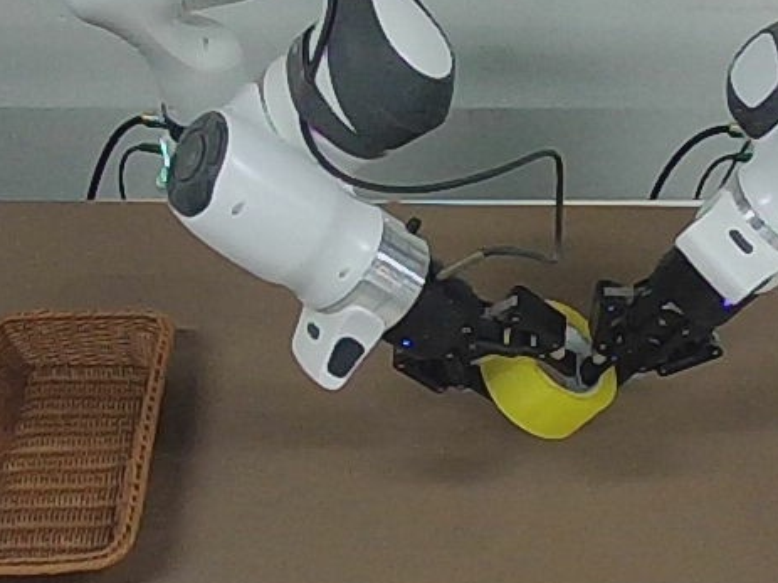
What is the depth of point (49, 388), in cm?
106.3
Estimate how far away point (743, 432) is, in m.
1.057
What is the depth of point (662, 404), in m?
1.077
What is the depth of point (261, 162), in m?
0.653
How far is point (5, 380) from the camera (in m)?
1.038
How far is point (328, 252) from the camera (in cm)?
69.5
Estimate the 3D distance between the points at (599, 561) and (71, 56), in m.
1.406
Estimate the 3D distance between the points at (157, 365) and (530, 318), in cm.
45.8
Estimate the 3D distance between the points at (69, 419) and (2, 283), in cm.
23.1
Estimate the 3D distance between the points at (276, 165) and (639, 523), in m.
0.510
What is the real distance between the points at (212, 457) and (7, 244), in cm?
41.3
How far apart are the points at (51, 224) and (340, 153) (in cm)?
65.9
